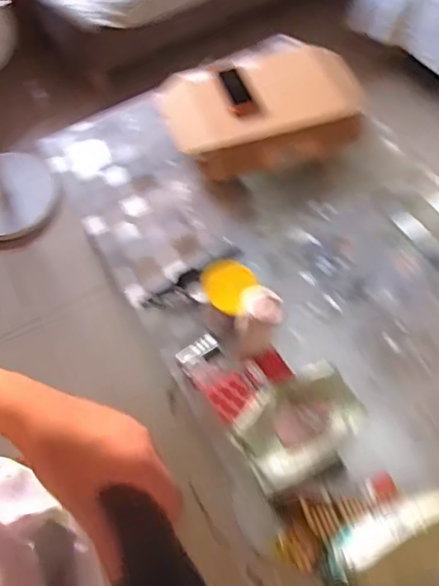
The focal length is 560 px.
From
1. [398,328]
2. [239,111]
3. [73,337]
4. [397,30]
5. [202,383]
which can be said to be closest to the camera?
[202,383]

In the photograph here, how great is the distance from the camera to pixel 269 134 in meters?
1.257

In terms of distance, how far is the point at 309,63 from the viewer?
49.15 inches

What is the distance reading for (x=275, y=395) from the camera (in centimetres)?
96.5

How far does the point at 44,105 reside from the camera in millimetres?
1830

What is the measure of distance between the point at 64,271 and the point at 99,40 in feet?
2.336

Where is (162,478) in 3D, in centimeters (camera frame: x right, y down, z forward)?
(-4.0, 12.3, 39.1)

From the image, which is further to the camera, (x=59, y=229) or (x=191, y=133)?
(x=59, y=229)

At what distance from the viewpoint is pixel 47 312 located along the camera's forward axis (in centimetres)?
146.6

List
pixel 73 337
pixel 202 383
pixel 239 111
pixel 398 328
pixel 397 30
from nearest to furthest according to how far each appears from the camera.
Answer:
pixel 202 383 → pixel 398 328 → pixel 239 111 → pixel 73 337 → pixel 397 30

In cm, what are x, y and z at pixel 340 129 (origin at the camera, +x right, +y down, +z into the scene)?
(26.5, -35.8, 121.6)

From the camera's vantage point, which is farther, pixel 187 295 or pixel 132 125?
pixel 132 125

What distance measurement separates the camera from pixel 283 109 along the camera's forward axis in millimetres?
1250

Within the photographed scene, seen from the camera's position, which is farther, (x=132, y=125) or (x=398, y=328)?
(x=132, y=125)

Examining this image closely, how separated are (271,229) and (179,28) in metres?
0.848

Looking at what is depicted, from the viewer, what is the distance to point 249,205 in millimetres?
1246

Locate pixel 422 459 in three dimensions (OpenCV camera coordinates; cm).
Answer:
(34.6, 28.1, 105.3)

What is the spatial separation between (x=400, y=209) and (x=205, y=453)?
0.653 m

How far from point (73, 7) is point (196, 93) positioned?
562 millimetres

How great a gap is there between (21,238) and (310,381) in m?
0.936

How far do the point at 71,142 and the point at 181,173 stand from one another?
0.946 feet

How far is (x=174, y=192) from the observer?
4.070 ft

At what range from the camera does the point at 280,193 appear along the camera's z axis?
1.227 meters
